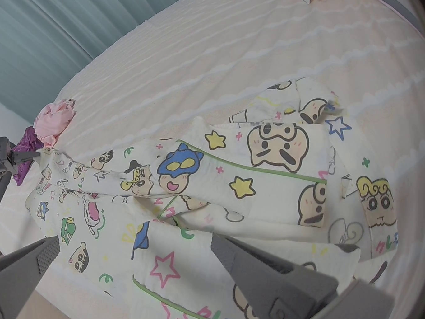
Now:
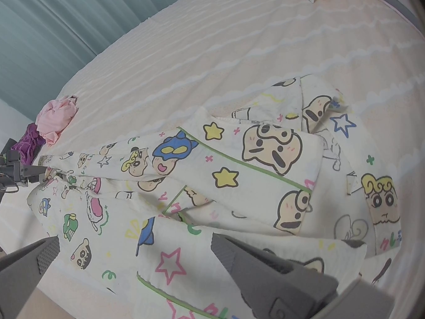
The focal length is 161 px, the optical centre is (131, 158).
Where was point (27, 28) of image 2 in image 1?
[25, 31]
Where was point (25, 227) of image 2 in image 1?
[23, 230]
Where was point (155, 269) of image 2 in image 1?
[150, 272]
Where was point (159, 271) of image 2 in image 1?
[153, 275]
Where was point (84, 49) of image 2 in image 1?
[81, 54]
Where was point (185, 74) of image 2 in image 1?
[181, 77]
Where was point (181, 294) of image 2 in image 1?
[175, 297]
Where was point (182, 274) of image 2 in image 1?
[176, 278]
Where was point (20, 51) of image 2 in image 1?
[17, 54]
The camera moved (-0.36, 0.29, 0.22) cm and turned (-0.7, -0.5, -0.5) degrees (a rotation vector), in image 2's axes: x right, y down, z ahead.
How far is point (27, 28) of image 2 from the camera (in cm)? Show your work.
In image 1: (25, 31)
Lens distortion: too large to triangulate
Depth by eye ≈ 118.4 cm
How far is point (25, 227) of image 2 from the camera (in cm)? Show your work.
In image 1: (23, 230)
Lens distortion: too large to triangulate
Depth by eye ≈ 38.3 cm
